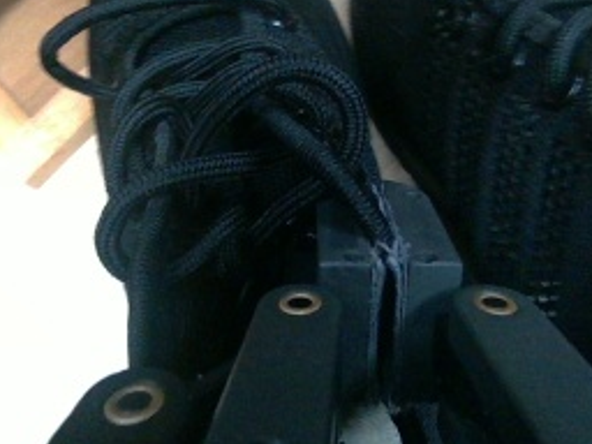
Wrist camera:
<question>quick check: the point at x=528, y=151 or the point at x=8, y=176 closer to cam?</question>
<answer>The point at x=528, y=151</answer>
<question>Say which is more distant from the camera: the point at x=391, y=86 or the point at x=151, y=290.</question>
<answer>The point at x=391, y=86</answer>
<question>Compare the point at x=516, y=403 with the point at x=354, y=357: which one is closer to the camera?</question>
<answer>The point at x=516, y=403</answer>
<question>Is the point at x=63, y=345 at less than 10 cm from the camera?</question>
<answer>No</answer>
